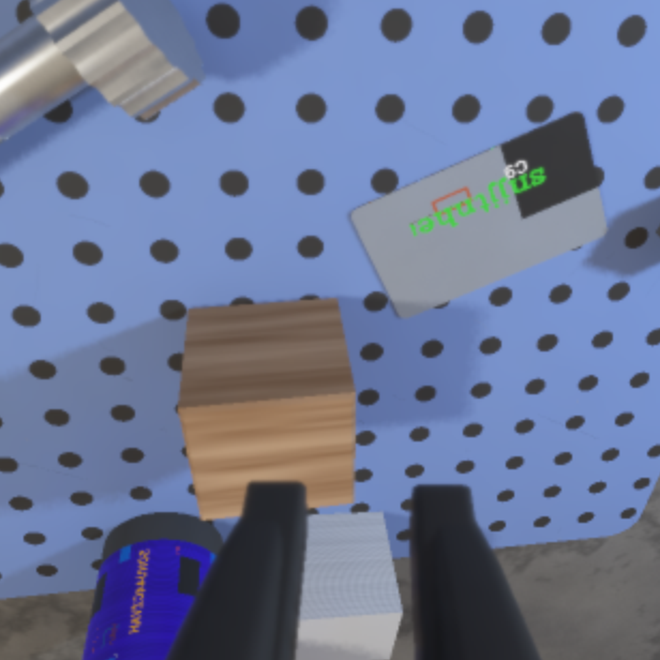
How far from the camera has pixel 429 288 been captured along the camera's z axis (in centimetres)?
25.8

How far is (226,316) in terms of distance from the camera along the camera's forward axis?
0.25m

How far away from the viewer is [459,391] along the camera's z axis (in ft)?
0.97

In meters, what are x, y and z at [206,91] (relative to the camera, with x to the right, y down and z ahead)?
(-0.037, -0.073, 0.206)

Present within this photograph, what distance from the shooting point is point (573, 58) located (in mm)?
209

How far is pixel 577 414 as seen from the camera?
1.028 feet

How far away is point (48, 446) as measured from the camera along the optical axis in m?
0.29

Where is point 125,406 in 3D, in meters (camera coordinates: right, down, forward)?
(-0.082, 0.030, 0.280)

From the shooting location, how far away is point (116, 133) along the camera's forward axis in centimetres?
21.1

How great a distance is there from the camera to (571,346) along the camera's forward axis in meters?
0.29

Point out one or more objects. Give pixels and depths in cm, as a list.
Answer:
- card (485, 217): 24.1 cm
- block (268, 403): 21.3 cm
- bolt (24, 69): 16.6 cm

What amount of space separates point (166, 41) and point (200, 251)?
8.7 centimetres
